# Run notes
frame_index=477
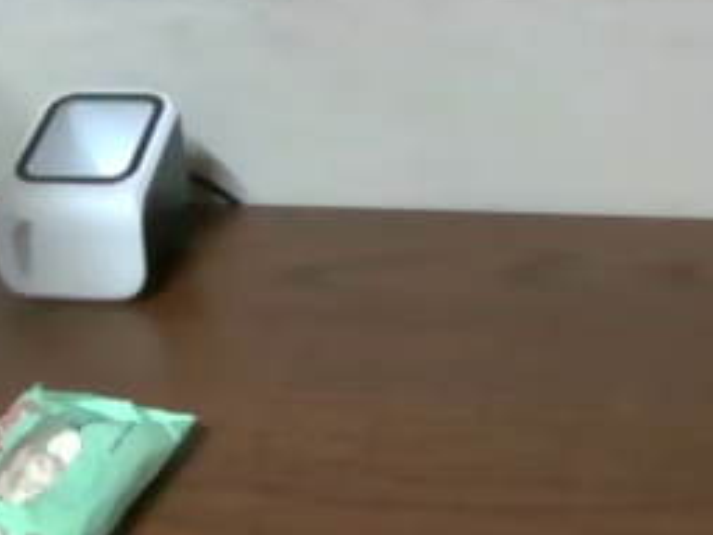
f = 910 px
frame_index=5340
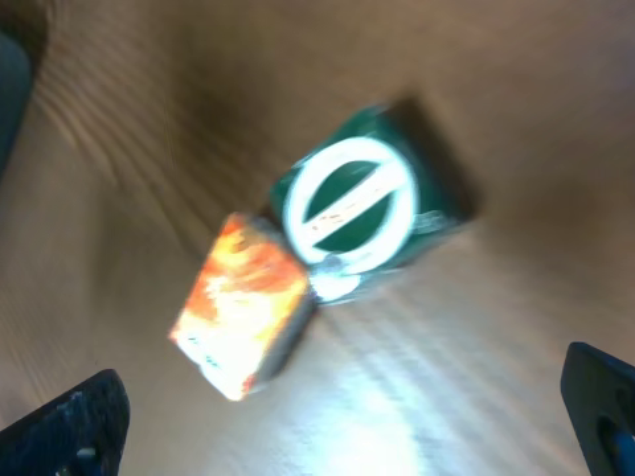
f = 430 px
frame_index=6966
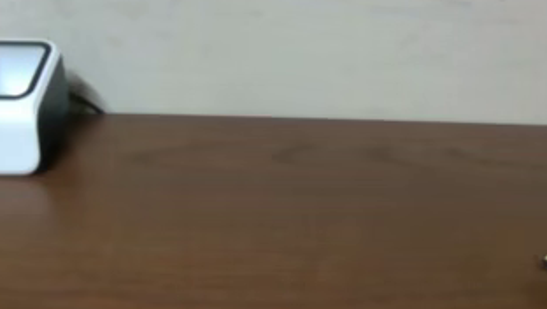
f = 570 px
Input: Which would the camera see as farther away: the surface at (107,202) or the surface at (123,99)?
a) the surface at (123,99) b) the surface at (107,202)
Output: a
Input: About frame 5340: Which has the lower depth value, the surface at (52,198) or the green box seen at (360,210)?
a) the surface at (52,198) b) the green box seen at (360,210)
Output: b
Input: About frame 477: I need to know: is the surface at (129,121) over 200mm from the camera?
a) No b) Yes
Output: b
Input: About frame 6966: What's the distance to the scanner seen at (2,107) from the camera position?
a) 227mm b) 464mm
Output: b
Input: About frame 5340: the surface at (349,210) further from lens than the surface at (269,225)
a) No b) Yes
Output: a
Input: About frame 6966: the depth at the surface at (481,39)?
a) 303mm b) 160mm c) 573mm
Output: c
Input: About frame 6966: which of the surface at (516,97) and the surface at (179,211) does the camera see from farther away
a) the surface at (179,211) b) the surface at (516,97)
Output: b
